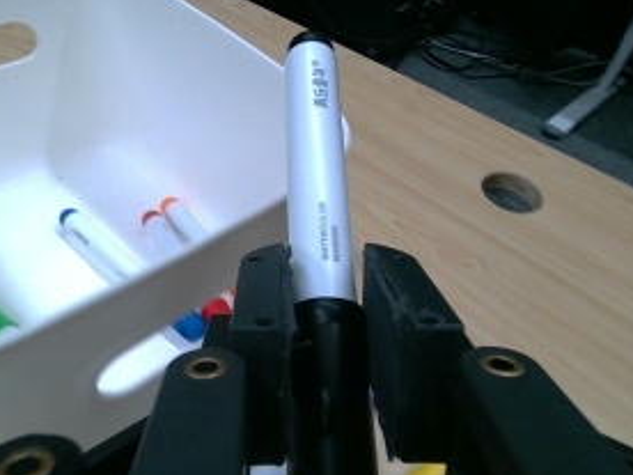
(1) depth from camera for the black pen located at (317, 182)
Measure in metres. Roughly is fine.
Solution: approx. 0.12 m
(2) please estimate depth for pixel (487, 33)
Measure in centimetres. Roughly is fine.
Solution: approx. 211 cm
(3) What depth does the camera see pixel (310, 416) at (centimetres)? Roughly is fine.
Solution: approx. 9 cm
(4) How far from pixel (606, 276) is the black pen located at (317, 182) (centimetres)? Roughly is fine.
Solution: approx. 32 cm
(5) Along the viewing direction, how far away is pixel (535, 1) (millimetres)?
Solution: approx. 1748 mm
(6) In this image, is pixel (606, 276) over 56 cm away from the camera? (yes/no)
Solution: no
